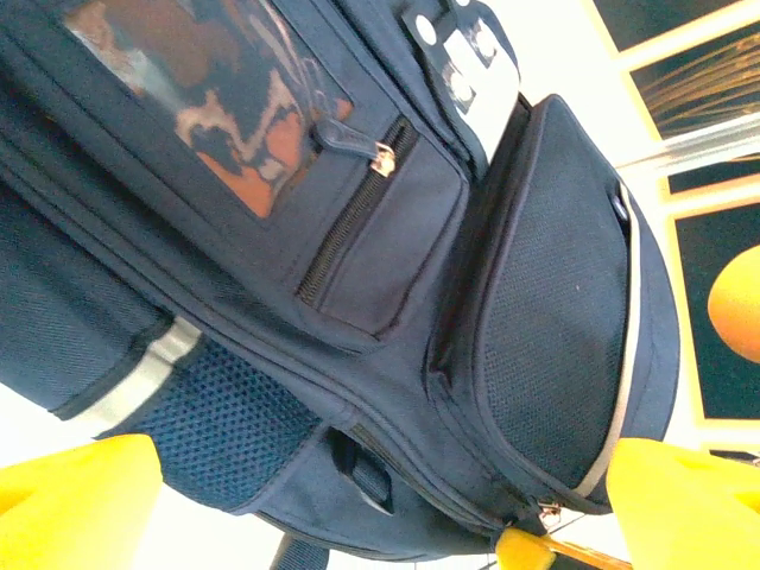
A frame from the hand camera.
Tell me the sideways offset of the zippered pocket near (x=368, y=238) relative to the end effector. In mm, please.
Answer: Left by 6 mm.
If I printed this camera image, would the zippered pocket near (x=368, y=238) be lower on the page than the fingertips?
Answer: No.
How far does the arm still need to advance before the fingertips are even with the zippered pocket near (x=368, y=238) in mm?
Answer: Roughly 108 mm.
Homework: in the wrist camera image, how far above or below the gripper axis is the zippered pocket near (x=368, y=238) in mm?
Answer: Up by 7 mm.
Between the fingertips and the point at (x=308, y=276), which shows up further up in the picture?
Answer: The point at (x=308, y=276).
